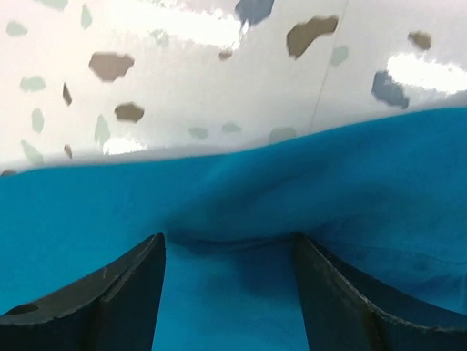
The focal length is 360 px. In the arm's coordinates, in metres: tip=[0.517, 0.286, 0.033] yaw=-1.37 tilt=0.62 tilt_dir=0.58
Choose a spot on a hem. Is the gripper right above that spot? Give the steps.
Hem: pixel (229, 240)
Going straight down, the gripper lands at: (232, 235)
Offset right in the image ~ -0.001 m
Offset up in the image ~ -0.003 m
Image right, in the arm's axes = (cos(yaw), sin(yaw)) = (cos(-1.37), sin(-1.37)) = (0.199, -0.980)
Image up, in the arm's axes = (-sin(yaw), cos(yaw)) = (0.980, 0.199)
Move = offset right * image right + offset up * image up = -0.001 * (0.199, -0.980) + (-0.003) * (0.980, 0.199) = (-0.003, 0.000) m
New position = tip + move = (0.517, 0.286) + (-0.003, 0.000) = (0.514, 0.286) m
Distance to move = sqrt((-0.003)**2 + 0.000**2) = 0.003 m
Lined up (within 0.02 m)? 0.003 < 0.02, so yes
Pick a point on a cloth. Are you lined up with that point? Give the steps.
Cloth: pixel (234, 337)
Going straight down, the gripper lands at: (232, 235)
Offset right in the image ~ -0.001 m
Offset up in the image ~ -0.060 m
Image right, in the arm's axes = (cos(yaw), sin(yaw)) = (cos(-1.37), sin(-1.37)) = (0.199, -0.980)
Image up, in the arm's axes = (-sin(yaw), cos(yaw)) = (0.980, 0.199)
Move = offset right * image right + offset up * image up = -0.001 * (0.199, -0.980) + (-0.060) * (0.980, 0.199) = (-0.059, -0.011) m
New position = tip + move = (0.517, 0.286) + (-0.059, -0.011) = (0.458, 0.275) m
Distance to move = sqrt((-0.059)**2 + (-0.011)**2) = 0.060 m
Lined up (within 0.02 m)? 0.060 >= 0.02, so no
